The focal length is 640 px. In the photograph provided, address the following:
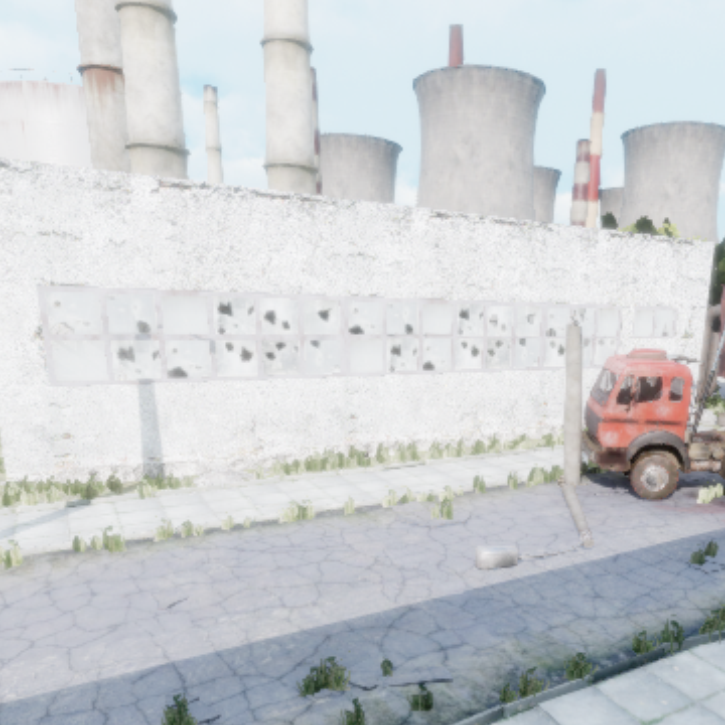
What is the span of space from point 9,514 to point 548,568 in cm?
1256

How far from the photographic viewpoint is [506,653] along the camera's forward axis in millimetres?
8965

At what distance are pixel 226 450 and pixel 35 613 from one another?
29.9 ft

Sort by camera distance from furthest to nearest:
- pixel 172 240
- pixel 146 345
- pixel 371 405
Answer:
pixel 146 345, pixel 371 405, pixel 172 240

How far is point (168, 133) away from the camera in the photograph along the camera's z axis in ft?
121

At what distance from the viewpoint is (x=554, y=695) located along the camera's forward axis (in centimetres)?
771

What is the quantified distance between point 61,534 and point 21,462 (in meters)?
3.99

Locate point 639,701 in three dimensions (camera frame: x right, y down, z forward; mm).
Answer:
(3676, 4515, 7565)

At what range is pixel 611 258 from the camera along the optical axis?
990 inches

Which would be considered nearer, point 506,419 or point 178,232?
point 178,232

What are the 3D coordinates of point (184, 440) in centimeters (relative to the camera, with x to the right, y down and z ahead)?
(-499, 235, 1939)

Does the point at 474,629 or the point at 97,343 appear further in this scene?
the point at 97,343

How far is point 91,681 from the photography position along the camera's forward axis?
8826 mm

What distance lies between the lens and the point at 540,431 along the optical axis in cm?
2457

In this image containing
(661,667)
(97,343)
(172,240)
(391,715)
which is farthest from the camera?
(97,343)

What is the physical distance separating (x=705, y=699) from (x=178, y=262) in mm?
16425

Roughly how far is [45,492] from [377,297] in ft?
35.7

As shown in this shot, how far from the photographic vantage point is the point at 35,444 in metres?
18.0

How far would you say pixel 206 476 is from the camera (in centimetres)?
1875

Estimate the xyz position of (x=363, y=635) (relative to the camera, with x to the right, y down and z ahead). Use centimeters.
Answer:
(0, 431, 973)

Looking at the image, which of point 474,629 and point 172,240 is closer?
point 474,629

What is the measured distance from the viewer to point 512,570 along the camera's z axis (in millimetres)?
12002

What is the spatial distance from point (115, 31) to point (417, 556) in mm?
81650
